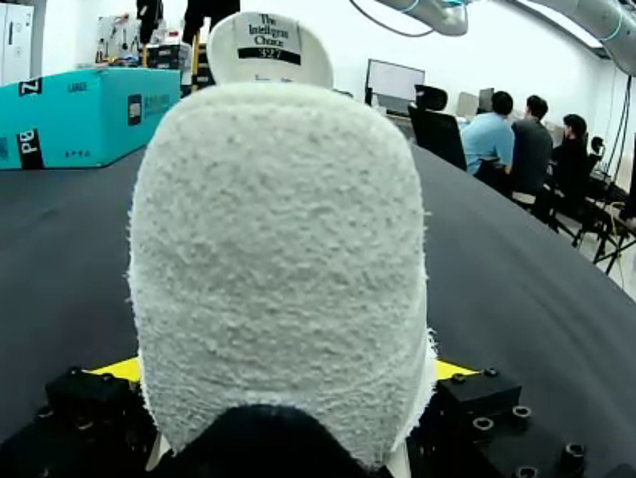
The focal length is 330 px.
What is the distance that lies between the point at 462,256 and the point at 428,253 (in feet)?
0.123

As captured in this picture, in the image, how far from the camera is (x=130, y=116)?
1.546 ft

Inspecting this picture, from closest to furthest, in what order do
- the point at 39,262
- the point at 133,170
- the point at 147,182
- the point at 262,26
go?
the point at 147,182, the point at 262,26, the point at 39,262, the point at 133,170

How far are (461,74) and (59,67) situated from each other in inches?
172.01

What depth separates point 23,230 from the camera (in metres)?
0.219

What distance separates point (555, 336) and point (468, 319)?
79 millimetres

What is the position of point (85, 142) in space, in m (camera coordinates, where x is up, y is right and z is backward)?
(0.146, -0.349, -0.385)

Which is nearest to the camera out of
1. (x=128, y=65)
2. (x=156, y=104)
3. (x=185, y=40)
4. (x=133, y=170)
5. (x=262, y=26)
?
(x=262, y=26)

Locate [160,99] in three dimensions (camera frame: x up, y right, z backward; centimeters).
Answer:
(30.3, -33.4, -59.8)

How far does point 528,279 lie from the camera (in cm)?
26.3

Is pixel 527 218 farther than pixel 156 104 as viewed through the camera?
No

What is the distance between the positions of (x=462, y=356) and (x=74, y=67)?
13.548 ft

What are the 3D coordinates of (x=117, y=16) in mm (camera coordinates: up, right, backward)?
(2409, -2082, -2384)

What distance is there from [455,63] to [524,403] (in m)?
3.717

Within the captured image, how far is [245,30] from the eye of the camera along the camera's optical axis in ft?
0.410

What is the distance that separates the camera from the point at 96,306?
0.162m

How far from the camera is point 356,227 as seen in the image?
52 mm

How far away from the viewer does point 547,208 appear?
264.6 centimetres

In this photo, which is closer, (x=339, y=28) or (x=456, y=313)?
(x=456, y=313)

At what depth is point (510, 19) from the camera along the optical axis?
106.95 inches

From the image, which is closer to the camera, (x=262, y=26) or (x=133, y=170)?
(x=262, y=26)

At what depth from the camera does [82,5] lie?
221.7 centimetres

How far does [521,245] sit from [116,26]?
12.775 ft
